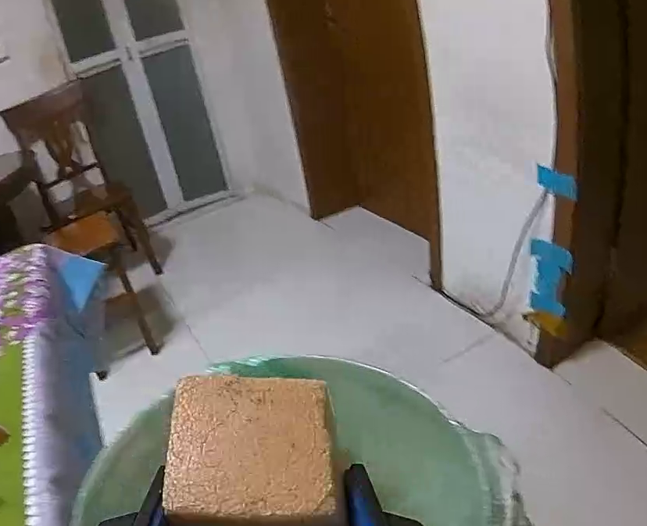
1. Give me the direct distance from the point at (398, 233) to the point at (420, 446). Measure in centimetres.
181.1
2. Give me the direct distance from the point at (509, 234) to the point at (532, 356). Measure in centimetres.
36.0
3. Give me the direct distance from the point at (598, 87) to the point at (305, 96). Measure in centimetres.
134.9
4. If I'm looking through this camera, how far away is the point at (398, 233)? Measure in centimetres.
206.4
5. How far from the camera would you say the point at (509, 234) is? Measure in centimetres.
125.3
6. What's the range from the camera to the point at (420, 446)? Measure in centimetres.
28.9
